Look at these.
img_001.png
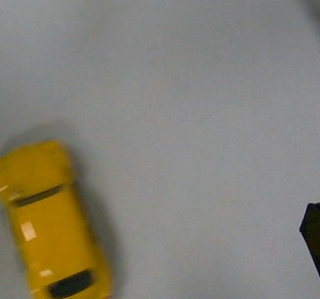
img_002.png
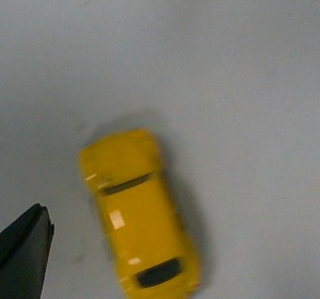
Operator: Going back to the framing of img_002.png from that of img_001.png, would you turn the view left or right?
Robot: left
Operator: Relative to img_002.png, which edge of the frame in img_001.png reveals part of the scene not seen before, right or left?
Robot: right
